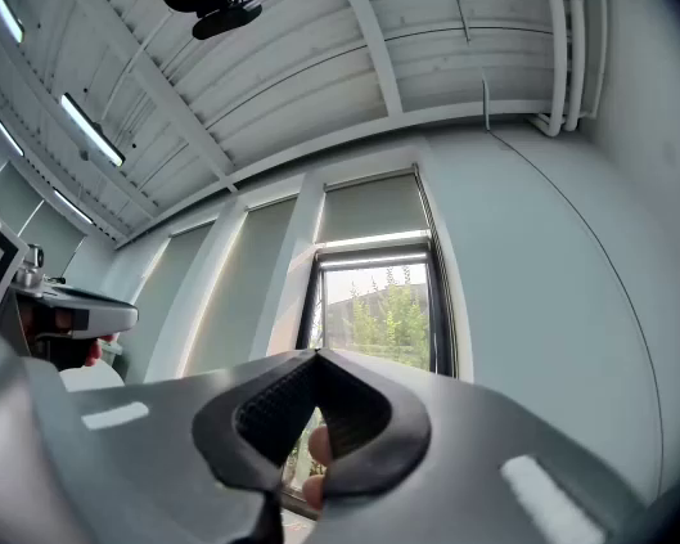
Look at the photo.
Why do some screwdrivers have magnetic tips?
A magnetic tip holds a steel screw in place so it is less likely to fall while being driven.
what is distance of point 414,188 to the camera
The camera depth at point 414,188 is 1.24 metres.
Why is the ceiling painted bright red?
It isn't red; it's whitish grey.
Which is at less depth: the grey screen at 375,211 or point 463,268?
Comparing how far the grey screen at 375,211 and point 463,268 are from the camera, the nearer is point 463,268.
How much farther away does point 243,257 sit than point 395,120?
The additional distance from the camera to point 243,257, beyond point 395,120, is 0.34 metres.
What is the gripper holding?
The gripper doesn't appear to be holding any object, though some fingertips are visible just behind its jaws.
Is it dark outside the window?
No, it's daylight.
